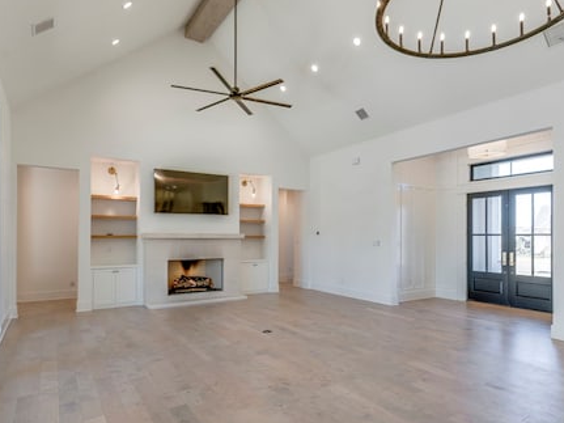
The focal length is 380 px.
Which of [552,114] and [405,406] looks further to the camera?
[552,114]

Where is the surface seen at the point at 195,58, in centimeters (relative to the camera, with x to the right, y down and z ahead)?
(-173, -311, 819)

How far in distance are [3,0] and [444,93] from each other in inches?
212

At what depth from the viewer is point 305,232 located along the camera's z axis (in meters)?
9.82

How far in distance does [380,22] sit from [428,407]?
3.01 meters

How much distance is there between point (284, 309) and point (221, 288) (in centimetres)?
186

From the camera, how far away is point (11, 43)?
15.0ft

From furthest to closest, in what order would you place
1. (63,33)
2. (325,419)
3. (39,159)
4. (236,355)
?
1. (39,159)
2. (63,33)
3. (236,355)
4. (325,419)

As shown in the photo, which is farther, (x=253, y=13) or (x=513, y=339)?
(x=253, y=13)

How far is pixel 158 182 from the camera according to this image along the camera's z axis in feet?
25.1

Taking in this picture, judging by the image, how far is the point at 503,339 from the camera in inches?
184

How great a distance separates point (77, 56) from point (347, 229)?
5708 millimetres

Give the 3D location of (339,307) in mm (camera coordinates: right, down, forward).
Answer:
(1091, 1792, 7007)

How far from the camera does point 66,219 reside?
8.20 meters

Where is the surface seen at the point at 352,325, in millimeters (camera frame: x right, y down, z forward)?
(1064, 1701, 5559)

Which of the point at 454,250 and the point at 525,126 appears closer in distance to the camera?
the point at 525,126

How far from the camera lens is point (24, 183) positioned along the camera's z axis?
787cm

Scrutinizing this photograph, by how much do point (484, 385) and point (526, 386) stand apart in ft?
1.19

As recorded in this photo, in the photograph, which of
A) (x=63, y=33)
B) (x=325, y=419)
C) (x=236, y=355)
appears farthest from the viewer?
(x=63, y=33)

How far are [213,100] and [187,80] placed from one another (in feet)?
2.03

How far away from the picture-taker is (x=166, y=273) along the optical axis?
295 inches

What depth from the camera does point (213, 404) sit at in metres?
3.02

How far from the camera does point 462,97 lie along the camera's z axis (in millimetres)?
5698
